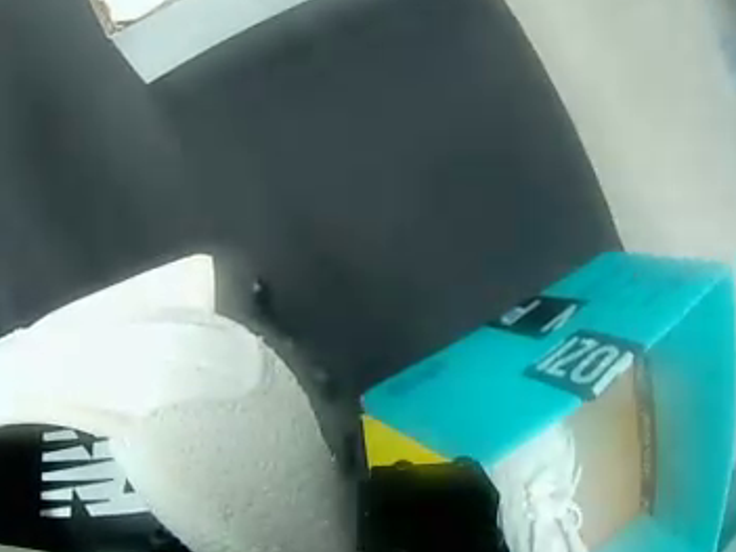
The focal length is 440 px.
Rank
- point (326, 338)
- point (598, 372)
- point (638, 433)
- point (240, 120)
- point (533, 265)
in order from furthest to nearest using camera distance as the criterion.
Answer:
point (638, 433) > point (533, 265) > point (326, 338) > point (240, 120) > point (598, 372)

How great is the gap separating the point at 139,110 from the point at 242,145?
0.090 meters

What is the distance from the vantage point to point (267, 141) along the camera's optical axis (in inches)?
12.62

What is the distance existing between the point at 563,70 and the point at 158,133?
37.0 centimetres

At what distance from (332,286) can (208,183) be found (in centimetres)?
12.4

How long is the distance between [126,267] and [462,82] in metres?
0.316

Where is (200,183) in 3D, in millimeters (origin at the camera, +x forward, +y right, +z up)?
(313, -126, 69)

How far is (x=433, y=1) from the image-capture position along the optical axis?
1.103 ft

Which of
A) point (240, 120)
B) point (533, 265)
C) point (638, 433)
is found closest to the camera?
point (240, 120)

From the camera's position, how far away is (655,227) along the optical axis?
41.4 cm

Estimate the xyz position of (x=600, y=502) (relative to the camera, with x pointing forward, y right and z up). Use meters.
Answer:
(0.442, 0.292, -0.281)

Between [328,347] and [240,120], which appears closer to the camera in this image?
[240,120]

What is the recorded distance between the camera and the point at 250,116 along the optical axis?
0.315 m

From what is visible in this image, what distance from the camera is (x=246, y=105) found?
31.4cm

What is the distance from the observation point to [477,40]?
1.145 feet

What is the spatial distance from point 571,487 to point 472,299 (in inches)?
7.50

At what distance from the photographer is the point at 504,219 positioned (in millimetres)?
371

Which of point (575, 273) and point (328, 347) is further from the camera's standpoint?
point (575, 273)

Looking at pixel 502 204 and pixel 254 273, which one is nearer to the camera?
pixel 254 273

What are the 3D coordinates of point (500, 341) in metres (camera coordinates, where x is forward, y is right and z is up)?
(0.337, 0.104, -0.052)

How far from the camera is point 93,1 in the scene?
0.635 ft

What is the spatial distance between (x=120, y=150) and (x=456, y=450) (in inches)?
12.50

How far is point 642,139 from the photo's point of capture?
39.6cm
